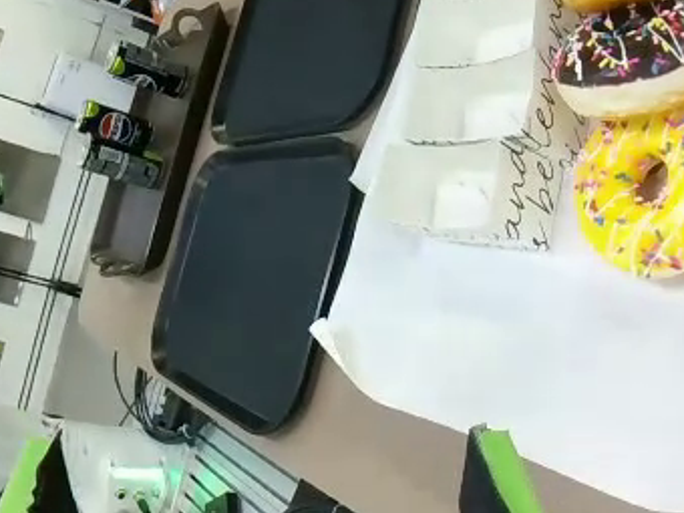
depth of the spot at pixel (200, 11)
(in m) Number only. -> 1.05
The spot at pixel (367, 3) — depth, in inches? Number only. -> 26
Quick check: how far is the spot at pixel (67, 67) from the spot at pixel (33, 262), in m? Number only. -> 1.25
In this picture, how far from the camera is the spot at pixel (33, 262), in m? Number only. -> 4.22
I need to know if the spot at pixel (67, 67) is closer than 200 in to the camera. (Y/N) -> Y
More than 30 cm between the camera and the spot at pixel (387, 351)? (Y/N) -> Y
